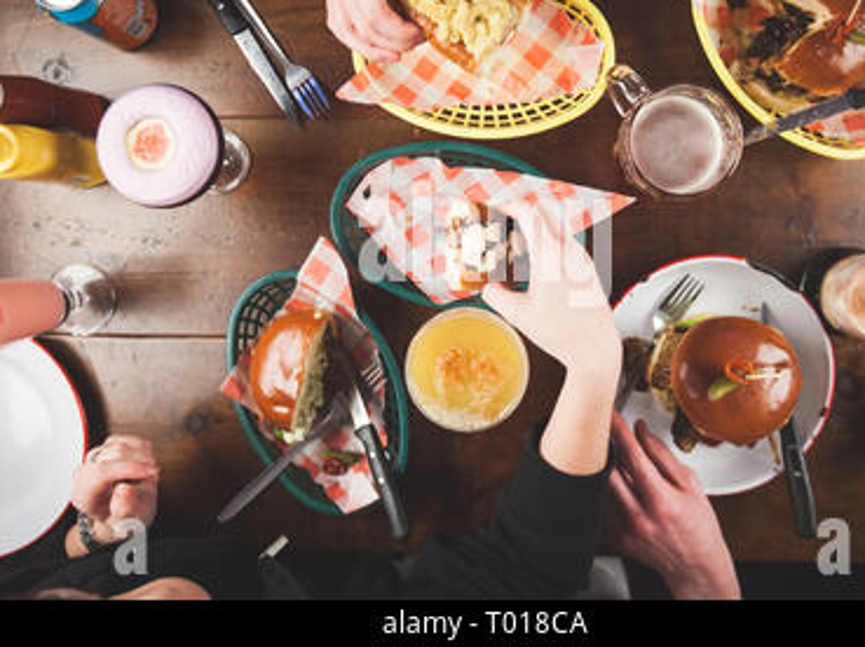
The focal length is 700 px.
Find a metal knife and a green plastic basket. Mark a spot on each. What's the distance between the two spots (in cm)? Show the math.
Metal knife: at (795, 470), depth ≈ 60.4 cm
Green plastic basket: at (247, 336), depth ≈ 67.2 cm
Gap in the image plane ≈ 51.0 cm
Depth gap = 67.2 - 60.4 = 6.8 cm
Straight-line distance = √(gap in the image plane² + depth gap²) = √(51.0² + 6.8²) = 51.5 cm
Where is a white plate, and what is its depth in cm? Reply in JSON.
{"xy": [746, 303], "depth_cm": 65.3}
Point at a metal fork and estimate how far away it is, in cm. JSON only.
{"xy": [291, 69], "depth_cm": 65.9}
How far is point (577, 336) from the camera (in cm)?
60.5
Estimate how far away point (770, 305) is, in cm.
64.6
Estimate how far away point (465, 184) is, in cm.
66.4
